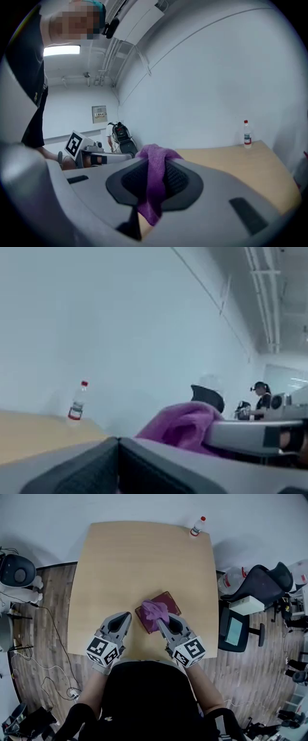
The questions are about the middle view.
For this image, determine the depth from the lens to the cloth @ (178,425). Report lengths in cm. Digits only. 16.1
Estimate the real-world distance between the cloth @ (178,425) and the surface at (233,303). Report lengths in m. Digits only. 2.855
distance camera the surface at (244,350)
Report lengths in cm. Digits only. 342.6
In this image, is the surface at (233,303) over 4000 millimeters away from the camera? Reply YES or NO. NO
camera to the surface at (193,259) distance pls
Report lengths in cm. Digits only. 158.0
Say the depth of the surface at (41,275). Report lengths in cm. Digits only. 63.9
